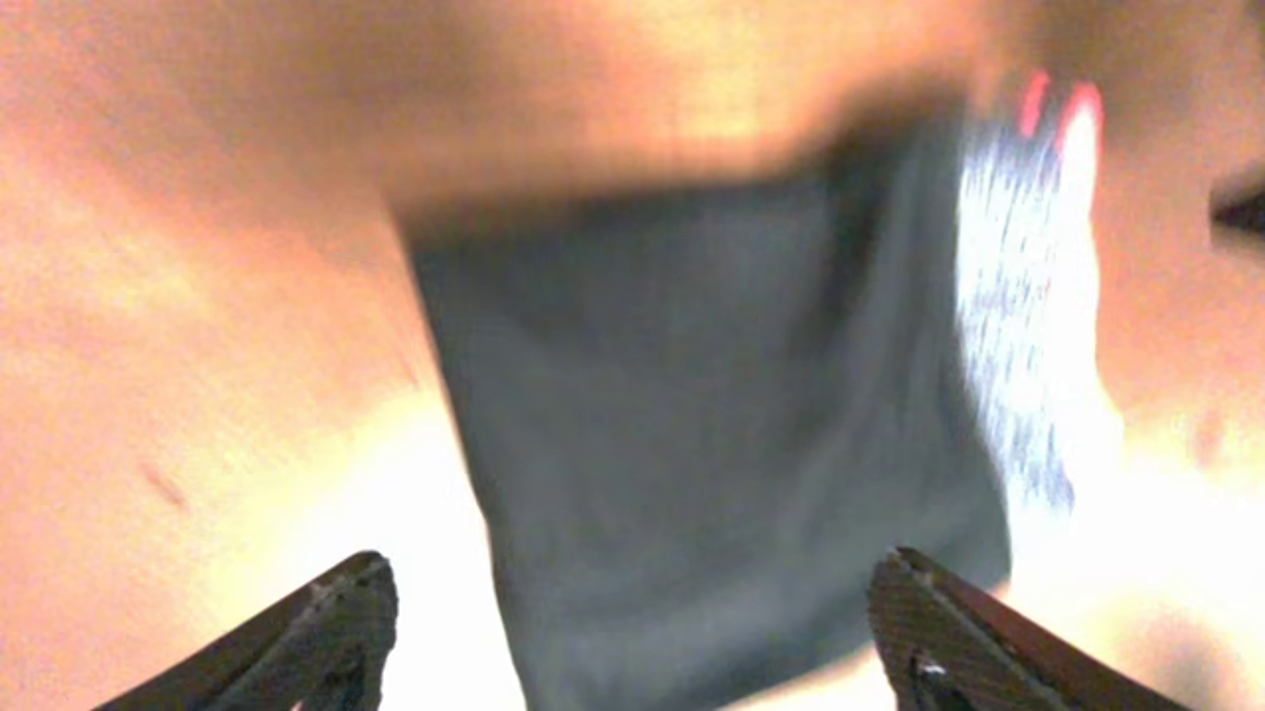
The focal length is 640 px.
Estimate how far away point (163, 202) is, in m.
0.201
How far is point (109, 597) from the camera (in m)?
0.198
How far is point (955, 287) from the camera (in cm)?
29.0
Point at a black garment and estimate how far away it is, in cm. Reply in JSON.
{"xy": [700, 346], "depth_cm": 25.4}
